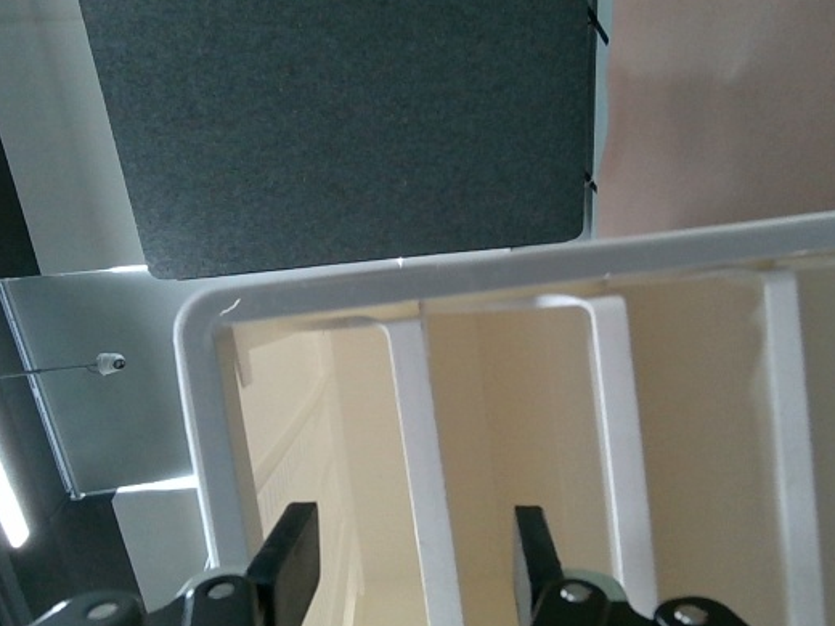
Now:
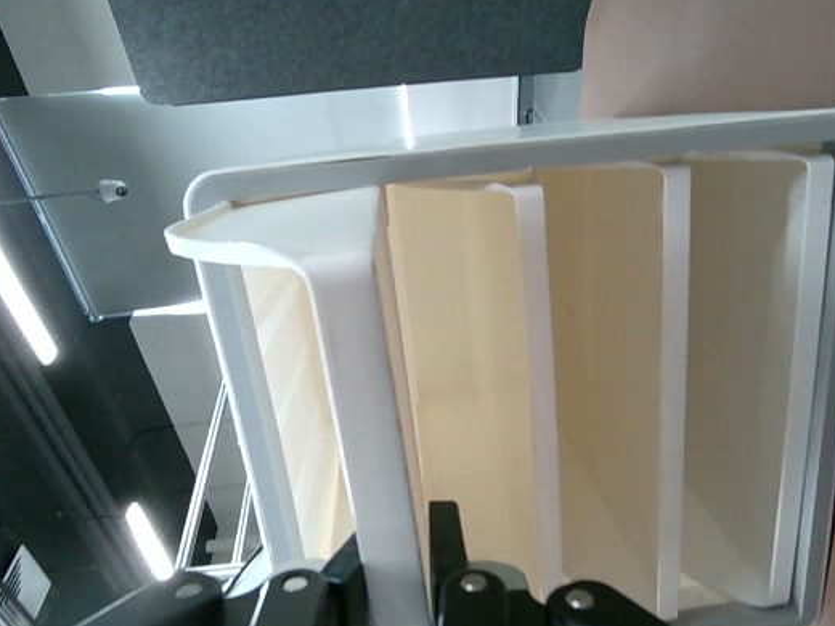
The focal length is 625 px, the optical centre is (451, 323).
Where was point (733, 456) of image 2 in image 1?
out of view
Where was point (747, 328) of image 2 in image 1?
out of view
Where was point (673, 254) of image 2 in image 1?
[784, 379]
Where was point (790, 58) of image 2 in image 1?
out of view
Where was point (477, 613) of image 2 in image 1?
on the gripper
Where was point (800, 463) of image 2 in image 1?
out of view
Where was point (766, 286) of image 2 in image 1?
out of view
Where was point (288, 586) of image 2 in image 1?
on the gripper
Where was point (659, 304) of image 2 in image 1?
[769, 444]
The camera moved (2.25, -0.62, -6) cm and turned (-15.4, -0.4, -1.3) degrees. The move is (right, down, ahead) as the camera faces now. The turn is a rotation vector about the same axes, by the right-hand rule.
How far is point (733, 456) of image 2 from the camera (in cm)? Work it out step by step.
Match in image 1: out of view, so can't triangulate
Depth ≈ 36.5 cm
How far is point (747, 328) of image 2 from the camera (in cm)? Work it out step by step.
Match in image 1: out of view, so can't triangulate
Depth ≈ 33.6 cm
